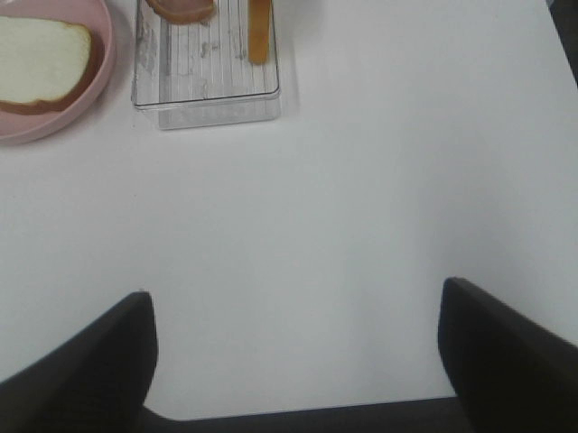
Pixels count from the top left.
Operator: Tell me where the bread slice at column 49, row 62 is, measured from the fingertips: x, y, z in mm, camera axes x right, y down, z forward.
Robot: [-235, -166, 327]
